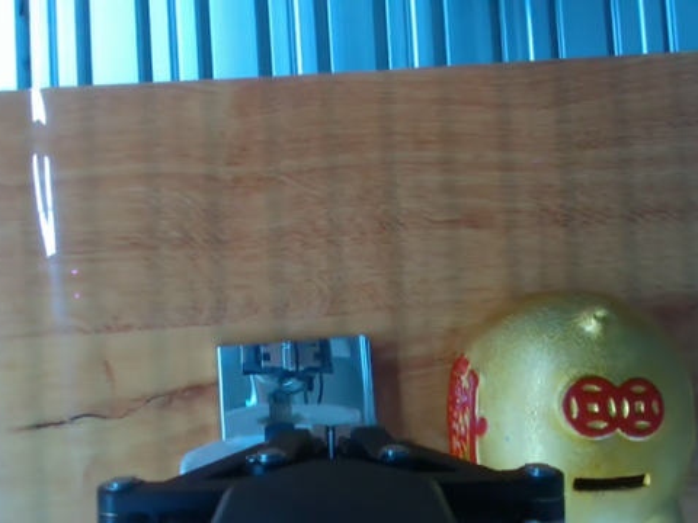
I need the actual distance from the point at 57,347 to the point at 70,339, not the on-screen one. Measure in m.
That's roughly 0.010 m.
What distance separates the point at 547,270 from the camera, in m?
Roughly 0.443 m from the viewpoint.
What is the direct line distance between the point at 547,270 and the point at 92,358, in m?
Best guess: 0.305 m.
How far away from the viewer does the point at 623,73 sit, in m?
It's about 0.452 m away.
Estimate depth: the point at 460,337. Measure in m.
Around 0.439 m.
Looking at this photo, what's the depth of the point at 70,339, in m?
Estimated at 0.426 m.
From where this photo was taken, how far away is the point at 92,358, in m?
Depth: 0.426 m.
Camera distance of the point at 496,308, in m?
Roughly 0.441 m from the viewpoint.
